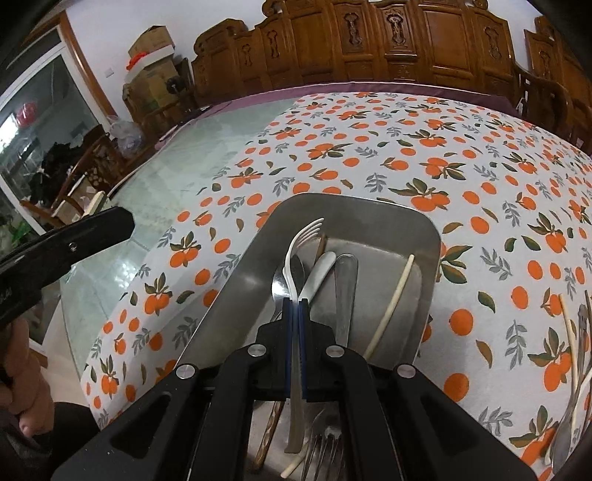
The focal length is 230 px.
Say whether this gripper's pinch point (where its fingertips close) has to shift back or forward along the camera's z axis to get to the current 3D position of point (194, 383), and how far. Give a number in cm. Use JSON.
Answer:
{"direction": "back", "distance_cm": 7.0}

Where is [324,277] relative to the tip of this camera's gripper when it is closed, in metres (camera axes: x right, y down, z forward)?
(0.022, -0.015, 0.048)

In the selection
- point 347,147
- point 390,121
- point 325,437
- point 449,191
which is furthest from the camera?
point 390,121

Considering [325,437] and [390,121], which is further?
[390,121]

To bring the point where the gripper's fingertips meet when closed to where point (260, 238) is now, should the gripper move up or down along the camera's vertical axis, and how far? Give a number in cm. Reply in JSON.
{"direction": "up", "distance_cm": 4.5}

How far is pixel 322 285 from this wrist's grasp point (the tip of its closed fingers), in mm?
58

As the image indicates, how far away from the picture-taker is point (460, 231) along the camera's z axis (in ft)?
0.56

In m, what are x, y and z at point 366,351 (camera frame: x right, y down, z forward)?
(0.049, 0.069, 0.139)

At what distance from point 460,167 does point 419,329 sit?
223 mm

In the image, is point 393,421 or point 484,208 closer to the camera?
point 393,421

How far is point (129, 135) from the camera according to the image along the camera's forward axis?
1257 millimetres

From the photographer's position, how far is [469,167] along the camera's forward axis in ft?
0.70

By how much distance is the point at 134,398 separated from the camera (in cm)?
15.8

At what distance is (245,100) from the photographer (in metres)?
1.17

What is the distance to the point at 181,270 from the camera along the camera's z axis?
24.7 cm

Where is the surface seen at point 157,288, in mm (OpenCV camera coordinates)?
(-171, 47, 244)

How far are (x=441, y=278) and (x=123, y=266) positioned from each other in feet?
1.44

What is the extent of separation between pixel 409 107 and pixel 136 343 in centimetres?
58.2

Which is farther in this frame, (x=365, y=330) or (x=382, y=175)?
(x=382, y=175)

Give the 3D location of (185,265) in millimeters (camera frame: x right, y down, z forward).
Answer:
(-130, 18, 250)

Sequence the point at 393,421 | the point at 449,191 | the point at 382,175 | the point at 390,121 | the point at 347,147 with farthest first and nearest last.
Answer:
the point at 390,121 > the point at 347,147 > the point at 382,175 > the point at 449,191 > the point at 393,421

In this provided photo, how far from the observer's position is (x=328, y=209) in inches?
7.01

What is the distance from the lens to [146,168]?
1.981ft

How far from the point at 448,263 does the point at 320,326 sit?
0.13 metres

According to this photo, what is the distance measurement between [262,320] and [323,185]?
0.17m

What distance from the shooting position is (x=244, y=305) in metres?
0.17

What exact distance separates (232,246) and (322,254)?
0.11 meters
